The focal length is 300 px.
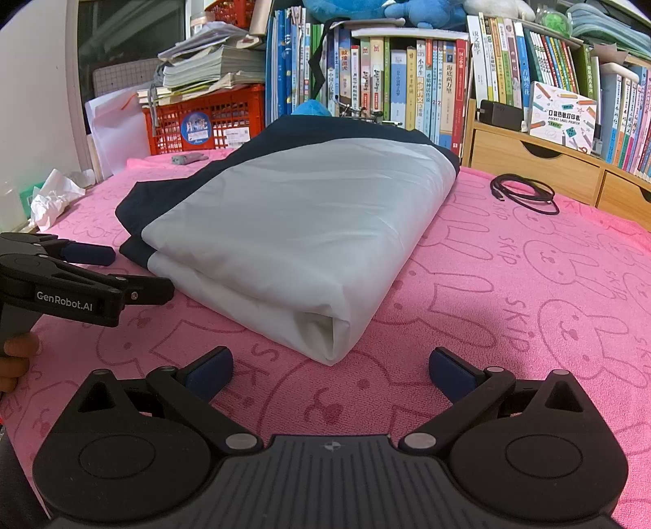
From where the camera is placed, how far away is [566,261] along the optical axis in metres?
0.231

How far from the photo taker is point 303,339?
0.149 metres

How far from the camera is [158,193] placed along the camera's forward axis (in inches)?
9.13

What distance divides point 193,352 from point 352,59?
0.505 metres

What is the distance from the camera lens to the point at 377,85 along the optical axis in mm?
438

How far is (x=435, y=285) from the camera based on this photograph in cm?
20.5

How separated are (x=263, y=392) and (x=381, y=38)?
532mm

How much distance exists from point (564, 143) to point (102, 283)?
1.860 ft

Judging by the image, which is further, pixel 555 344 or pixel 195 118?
pixel 195 118

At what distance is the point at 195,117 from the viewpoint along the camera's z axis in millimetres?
539

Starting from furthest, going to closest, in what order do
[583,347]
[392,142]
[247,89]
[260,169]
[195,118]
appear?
[195,118]
[247,89]
[392,142]
[260,169]
[583,347]

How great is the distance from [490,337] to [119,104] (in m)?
0.808

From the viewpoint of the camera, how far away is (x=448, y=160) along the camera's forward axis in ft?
1.055

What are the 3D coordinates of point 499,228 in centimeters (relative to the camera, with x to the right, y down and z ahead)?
(17.4, -5.6, 28.1)

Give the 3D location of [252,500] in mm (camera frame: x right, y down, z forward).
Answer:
(-13, 37, 40)

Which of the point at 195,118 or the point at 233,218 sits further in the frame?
the point at 195,118

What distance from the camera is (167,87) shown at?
0.477 m
